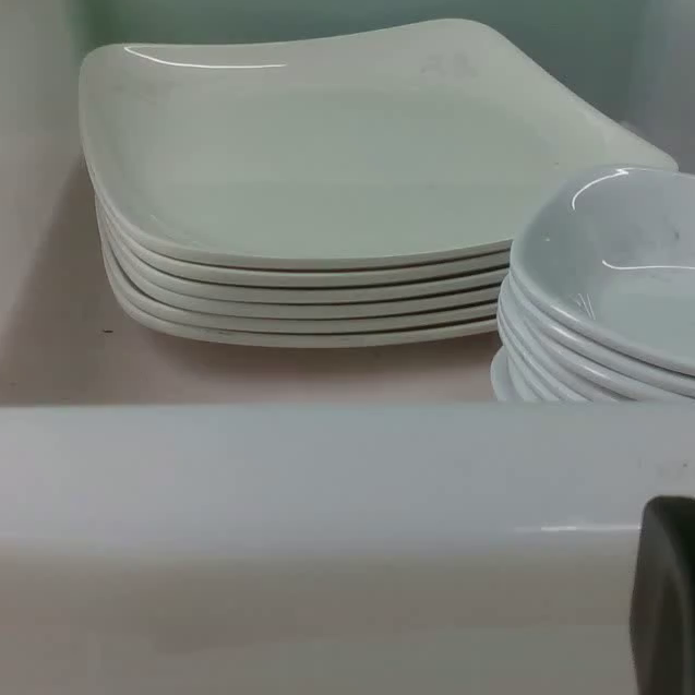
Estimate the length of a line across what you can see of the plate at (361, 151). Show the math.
Physical span ≈ 23.5 cm
Edges: (90, 168), (622, 127)
Span in the image = √((622 - 90)² + (168 - 127)²) = 534 px
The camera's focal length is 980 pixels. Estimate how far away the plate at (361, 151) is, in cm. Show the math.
Distance = focal length × physical span / span in the image = 980 × 23.5 / 534 = 43.1 cm
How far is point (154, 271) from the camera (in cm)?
36.3
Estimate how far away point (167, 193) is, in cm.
42.6
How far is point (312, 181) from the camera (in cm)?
44.4
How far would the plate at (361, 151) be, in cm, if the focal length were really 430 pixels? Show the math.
Distance = focal length × physical span / span in the image = 430 × 23.5 / 534 = 18.9 cm
